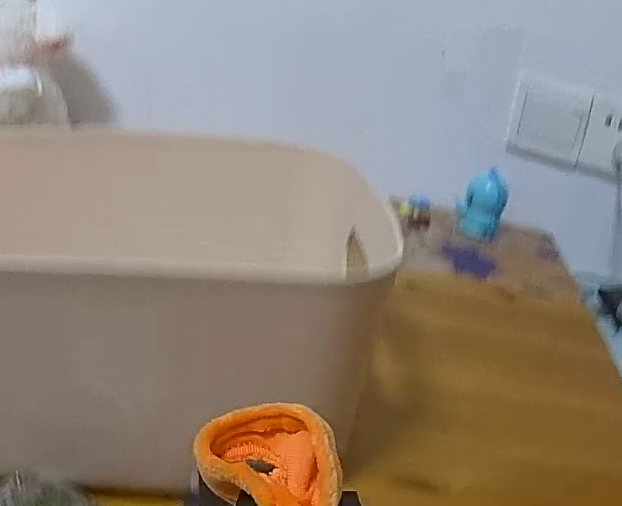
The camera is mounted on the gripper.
Operator: depth of point (x=619, y=487)
Reply in plain English.
Robot: It's roughly 303 mm from the lens.
Operator: depth of point (x=365, y=27)
Reply in plain English.
Robot: It's roughly 659 mm from the lens.
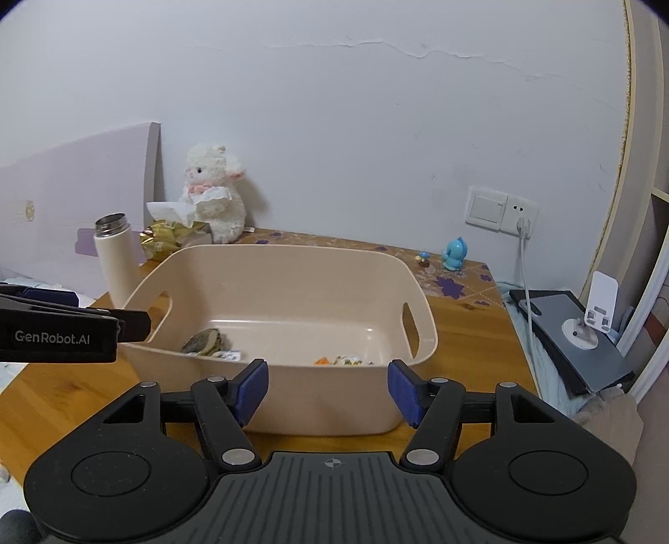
Operator: depth of point (x=291, y=32)
Reply in plain English.
Robot: It's roughly 494 mm from the lens.
Operator: depth of point (x=367, y=381)
Reply in plain English.
Robot: It's roughly 233 mm from the lens.
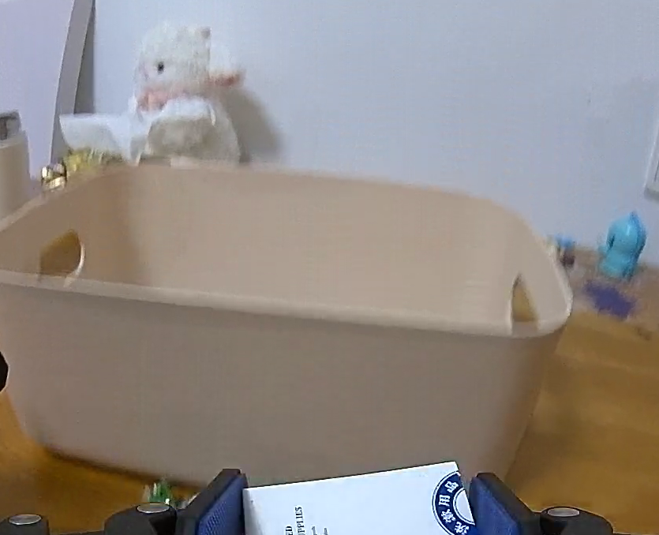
Operator: depth of point (x=533, y=75)
Reply in plain English.
Robot: It's roughly 641 mm from the lens.
Operator: depth of point (x=370, y=106)
Reply in plain English.
Robot: It's roughly 719 mm from the lens.
